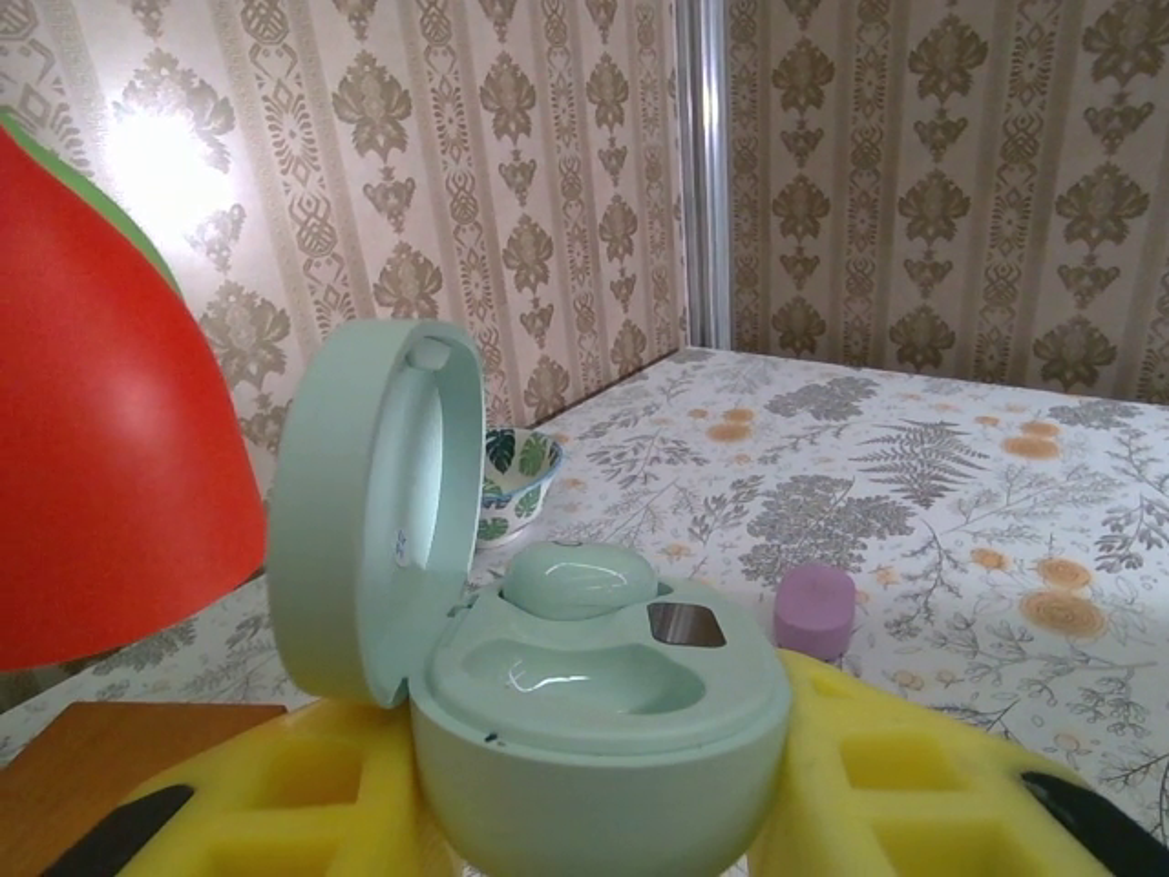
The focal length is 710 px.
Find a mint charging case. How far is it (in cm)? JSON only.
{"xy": [607, 744], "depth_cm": 5.7}
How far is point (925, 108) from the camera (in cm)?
68.7
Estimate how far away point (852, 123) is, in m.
0.733
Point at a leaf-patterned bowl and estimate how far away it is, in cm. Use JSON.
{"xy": [525, 457], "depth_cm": 54.6}
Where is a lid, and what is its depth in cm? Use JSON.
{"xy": [368, 494], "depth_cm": 5.6}
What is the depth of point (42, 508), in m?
0.149
